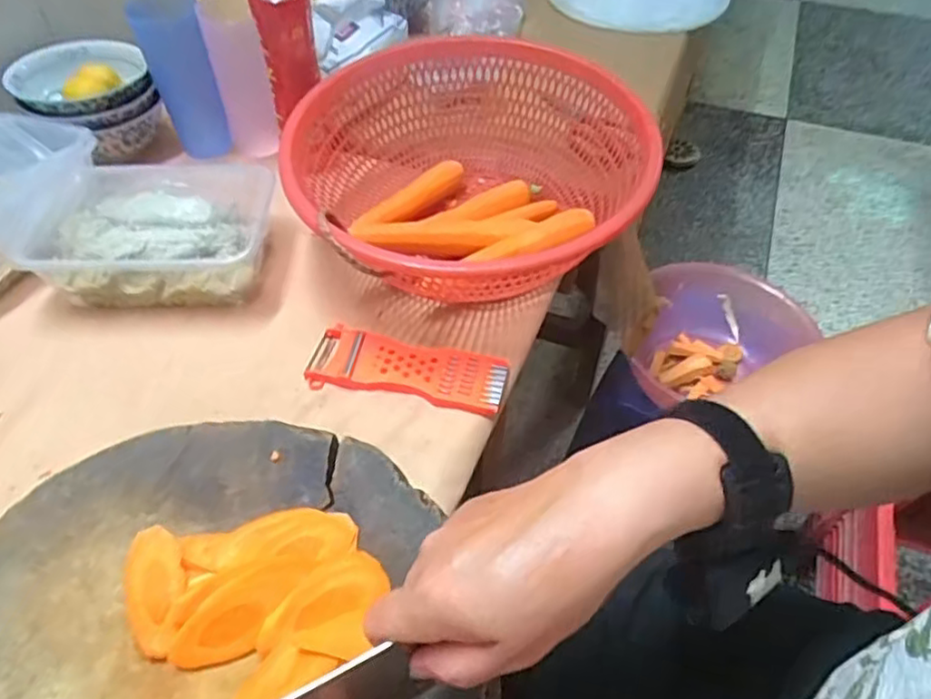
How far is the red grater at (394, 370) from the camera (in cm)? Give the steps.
Opposite edges: (312, 354), (507, 386)
True size ≈ 17.2 cm
Size in the image = √((507 − 312)² + (386 − 354)²) = 198 px
Focal length ≈ 650 px
Distance = focal length × true size / size in the image = 650 × 17.2 / 198 = 56.5 cm
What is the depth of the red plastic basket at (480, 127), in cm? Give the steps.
Opposite edges: (277, 164), (662, 164)
True size ≈ 37.9 cm
Size in the image = 662 − 277 = 385 px
Distance = focal length × true size / size in the image = 650 × 37.9 / 385 = 64.0 cm
